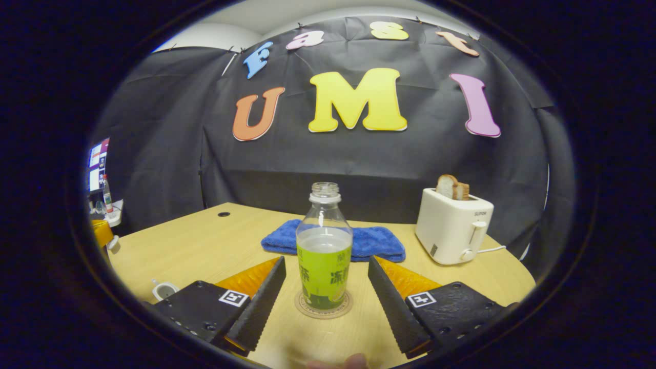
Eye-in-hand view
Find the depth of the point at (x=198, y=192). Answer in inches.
33.2 in
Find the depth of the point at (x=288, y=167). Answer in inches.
24.7 in
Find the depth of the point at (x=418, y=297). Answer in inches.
2.5 in
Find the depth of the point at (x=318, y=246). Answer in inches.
5.9 in
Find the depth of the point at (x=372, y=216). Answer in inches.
22.0 in
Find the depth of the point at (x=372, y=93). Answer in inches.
19.1 in
